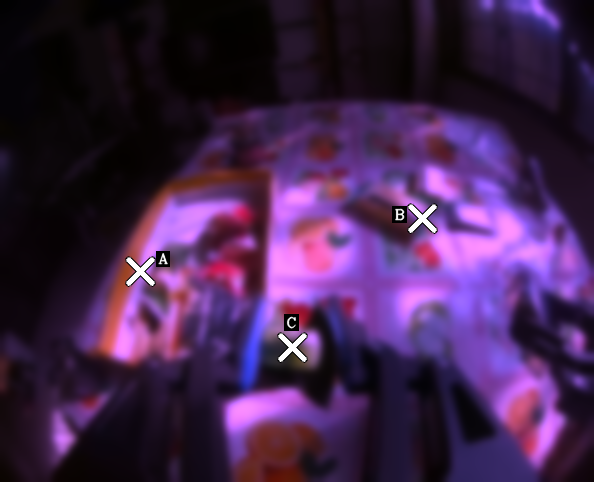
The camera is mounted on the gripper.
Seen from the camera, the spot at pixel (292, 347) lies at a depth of 0.1 metres.
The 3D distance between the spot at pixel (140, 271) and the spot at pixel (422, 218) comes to 0.4 metres.
